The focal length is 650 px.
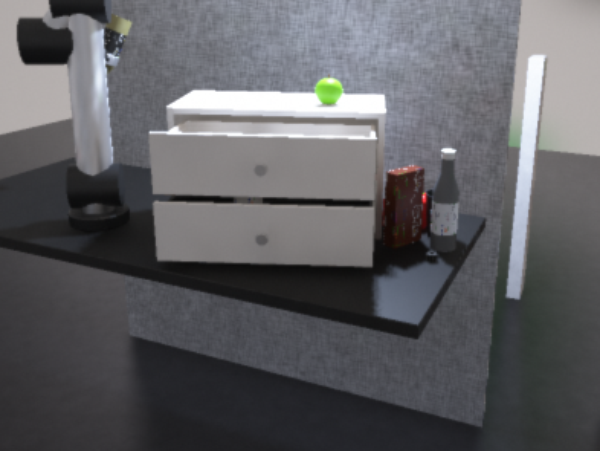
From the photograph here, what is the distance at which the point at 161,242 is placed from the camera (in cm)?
139.3

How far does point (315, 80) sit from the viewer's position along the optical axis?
1991 millimetres

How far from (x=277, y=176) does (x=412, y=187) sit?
0.341m

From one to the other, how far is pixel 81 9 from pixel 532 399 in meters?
1.865

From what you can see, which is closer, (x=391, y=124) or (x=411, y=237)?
(x=411, y=237)

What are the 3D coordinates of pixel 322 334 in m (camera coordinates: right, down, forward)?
(0.081, 0.376, 2.290)

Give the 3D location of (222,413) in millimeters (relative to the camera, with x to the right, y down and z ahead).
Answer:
(-255, 621, 2234)

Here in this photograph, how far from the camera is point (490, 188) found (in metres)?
1.851

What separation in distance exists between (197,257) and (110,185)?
13.80 inches

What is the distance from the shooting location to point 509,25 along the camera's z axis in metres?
1.681

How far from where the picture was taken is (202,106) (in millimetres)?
1505

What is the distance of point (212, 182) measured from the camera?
1338 millimetres

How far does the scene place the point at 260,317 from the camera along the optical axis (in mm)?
2391

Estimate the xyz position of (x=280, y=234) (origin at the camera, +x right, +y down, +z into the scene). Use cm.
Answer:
(-4.1, 1.8, 135.8)

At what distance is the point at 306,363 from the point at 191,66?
1.108 meters

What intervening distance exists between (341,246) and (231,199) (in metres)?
0.368

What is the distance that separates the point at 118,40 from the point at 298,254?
2.897 ft

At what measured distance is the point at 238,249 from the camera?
138.0 centimetres

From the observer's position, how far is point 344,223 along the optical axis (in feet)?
4.380
